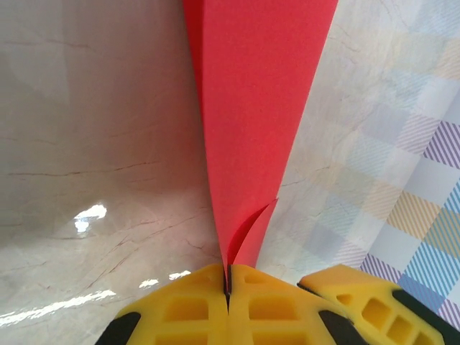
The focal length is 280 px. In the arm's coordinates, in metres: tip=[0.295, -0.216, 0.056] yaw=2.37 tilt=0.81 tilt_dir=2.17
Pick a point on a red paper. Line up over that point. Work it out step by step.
Red paper: pixel (256, 48)
Going straight down, the gripper lands at: (159, 223)
Gap right in the image ≈ 0.052 m
Gap up in the image ≈ 0.060 m
Image right, in the arm's axes = (cos(yaw), sin(yaw)) = (cos(2.37), sin(2.37)) = (-0.717, 0.697)
Image up, in the arm's axes = (-sin(yaw), cos(yaw)) = (-0.697, -0.717)
Move = gap right · image right + gap up · image up = 0.052 · (-0.717, 0.697) + 0.060 · (-0.697, -0.717) = (-0.079, -0.007) m
New position = tip + move = (0.295, -0.216) + (-0.079, -0.007) = (0.216, -0.223) m
Distance to move = √((-0.079)² + (-0.007)²) = 0.079 m
Lined up already (within 0.02 m)? 0.079 ≥ 0.02, so no
